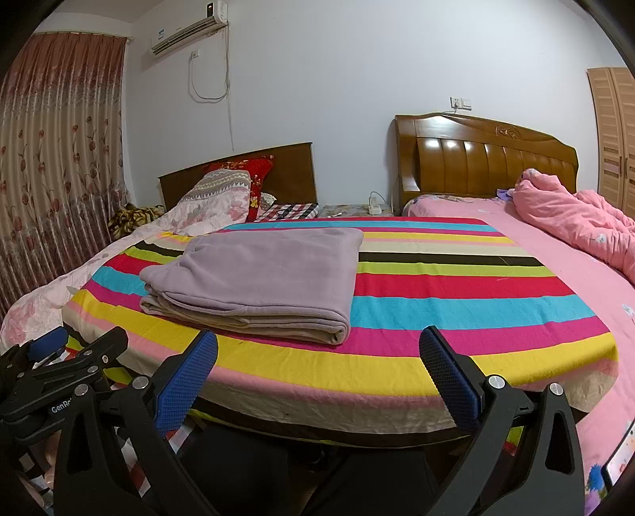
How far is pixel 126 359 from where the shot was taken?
244mm

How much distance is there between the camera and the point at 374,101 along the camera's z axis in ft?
4.646

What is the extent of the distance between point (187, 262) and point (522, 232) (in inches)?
44.40

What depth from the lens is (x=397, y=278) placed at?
1.145 ft

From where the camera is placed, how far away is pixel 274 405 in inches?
7.91

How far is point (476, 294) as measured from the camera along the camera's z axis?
0.284 m

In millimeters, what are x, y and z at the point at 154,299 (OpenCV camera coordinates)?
(-245, 55, 302)

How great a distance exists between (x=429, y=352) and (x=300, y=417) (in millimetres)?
170

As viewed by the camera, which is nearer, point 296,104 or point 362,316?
point 362,316

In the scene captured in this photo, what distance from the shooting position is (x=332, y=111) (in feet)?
4.916

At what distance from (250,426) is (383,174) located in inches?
67.76

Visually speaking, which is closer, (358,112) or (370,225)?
(370,225)

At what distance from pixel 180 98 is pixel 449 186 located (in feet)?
7.633

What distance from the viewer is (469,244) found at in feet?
1.460

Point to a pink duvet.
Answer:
[575,222]

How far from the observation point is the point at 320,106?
1495 millimetres

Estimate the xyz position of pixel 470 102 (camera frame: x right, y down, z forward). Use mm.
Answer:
(1114, -1183, 1250)

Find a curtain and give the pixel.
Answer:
(51, 158)

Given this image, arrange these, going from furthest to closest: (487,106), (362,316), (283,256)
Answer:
(487,106) > (283,256) > (362,316)
